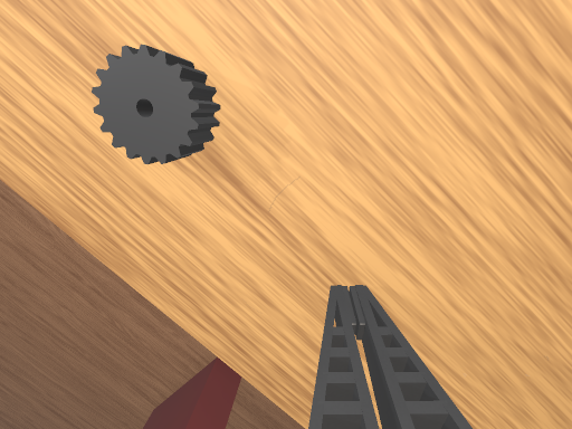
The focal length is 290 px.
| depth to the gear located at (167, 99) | 3.9 inches |
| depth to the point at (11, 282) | 39.7 inches |
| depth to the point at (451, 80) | 4.2 inches |
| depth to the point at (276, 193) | 5.1 inches |
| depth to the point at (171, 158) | 4.4 inches |
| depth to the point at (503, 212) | 4.7 inches |
